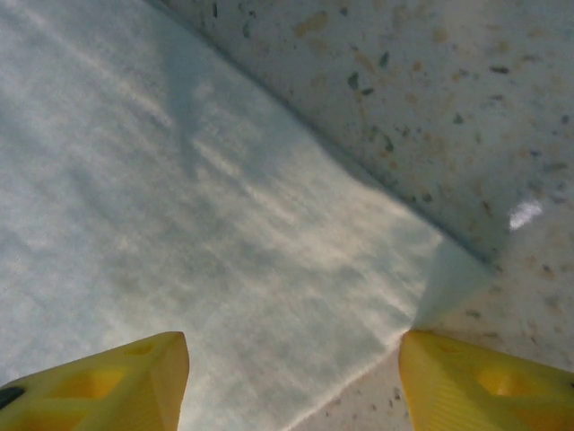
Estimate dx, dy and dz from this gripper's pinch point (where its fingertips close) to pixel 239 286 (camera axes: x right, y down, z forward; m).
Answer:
(-0.015, -0.016, 0.005)

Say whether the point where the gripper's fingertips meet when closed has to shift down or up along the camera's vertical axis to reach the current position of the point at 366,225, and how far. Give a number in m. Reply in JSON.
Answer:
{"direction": "up", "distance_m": 0.033}

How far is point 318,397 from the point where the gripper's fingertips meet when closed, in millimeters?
24

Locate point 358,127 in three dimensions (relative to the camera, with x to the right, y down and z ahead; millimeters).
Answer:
(15, -20, 77)

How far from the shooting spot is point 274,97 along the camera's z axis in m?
0.079

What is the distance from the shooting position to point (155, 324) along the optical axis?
4.32 inches

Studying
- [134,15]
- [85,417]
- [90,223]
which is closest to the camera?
[85,417]

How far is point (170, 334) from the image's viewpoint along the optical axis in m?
0.087

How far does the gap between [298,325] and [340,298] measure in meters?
0.015

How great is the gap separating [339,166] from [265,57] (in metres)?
0.029

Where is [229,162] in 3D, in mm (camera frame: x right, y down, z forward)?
(-15, -14, 86)

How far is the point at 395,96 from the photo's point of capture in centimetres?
7.3

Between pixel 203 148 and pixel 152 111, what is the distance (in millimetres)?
16

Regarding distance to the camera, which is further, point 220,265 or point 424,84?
point 220,265

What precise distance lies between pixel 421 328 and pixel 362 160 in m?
0.046

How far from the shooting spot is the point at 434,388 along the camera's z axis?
0.073 m

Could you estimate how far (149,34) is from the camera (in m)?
0.080

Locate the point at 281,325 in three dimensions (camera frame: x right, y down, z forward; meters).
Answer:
(-0.002, 0.030, 0.099)

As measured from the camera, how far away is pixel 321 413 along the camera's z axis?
0.107 meters

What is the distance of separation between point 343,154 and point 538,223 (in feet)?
0.146

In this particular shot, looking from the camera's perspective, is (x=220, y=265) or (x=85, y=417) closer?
(x=85, y=417)

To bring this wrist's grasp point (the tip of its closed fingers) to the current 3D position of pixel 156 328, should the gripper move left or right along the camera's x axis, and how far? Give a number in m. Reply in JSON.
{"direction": "left", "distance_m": 0.043}

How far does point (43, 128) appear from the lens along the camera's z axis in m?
0.095

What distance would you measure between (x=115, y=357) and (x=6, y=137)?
2.85 inches

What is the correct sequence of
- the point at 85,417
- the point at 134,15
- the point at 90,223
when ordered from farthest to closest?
the point at 90,223, the point at 134,15, the point at 85,417

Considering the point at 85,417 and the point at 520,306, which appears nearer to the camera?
the point at 85,417

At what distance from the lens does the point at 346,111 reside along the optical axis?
7.6 centimetres
